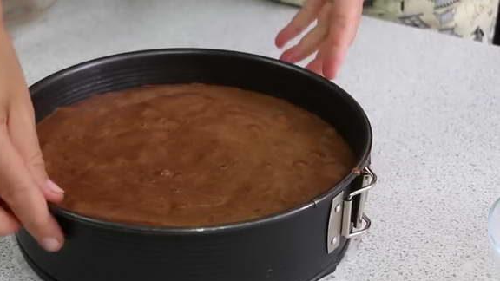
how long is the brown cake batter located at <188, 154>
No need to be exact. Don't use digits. Twenty-three centimetres.
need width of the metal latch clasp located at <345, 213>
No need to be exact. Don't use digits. Three centimetres.
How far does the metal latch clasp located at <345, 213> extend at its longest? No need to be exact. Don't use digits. Six centimetres.
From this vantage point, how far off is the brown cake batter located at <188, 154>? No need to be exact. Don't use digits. Eighty-eight centimetres.
